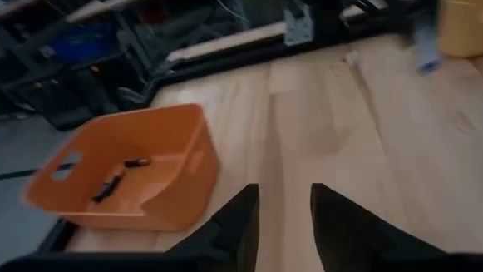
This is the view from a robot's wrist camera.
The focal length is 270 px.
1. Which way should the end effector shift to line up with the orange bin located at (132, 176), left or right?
left
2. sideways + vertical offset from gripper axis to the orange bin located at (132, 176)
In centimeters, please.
left 19.3 cm and down 11.5 cm
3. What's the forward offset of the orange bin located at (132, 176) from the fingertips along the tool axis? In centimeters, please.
25.4 cm
